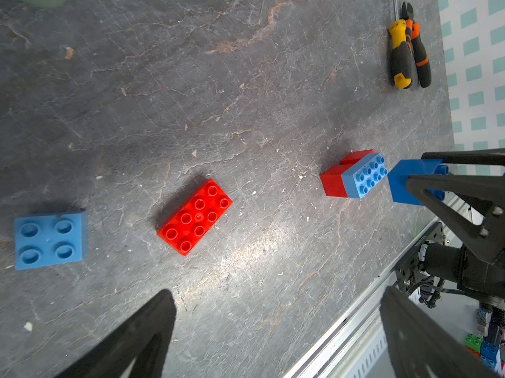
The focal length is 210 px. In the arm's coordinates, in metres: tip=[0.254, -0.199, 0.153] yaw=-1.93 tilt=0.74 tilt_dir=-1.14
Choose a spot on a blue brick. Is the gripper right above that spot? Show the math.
Blue brick: at (49, 235)
Where the gripper would land: (199, 241)
Offset right in the picture ≈ -0.104 m
Offset up in the picture ≈ 0.020 m
Picture right, in the arm's axes = (cos(yaw), sin(yaw)) = (cos(-1.93), sin(-1.93)) = (-0.352, -0.936)
Picture up, in the arm's axes = (-sin(yaw), cos(yaw)) = (0.936, -0.352)
Move = offset right × picture right + offset up × picture up = -0.104 × (-0.352, -0.936) + 0.020 × (0.936, -0.352) = (0.055, 0.090) m
New position = tip + move = (0.254, -0.199) + (0.055, 0.090) = (0.309, -0.109) m
Distance to move = √(0.055² + 0.090²) = 0.105 m
Lined up (within 0.02 m)? 0.105 ≥ 0.02, so no
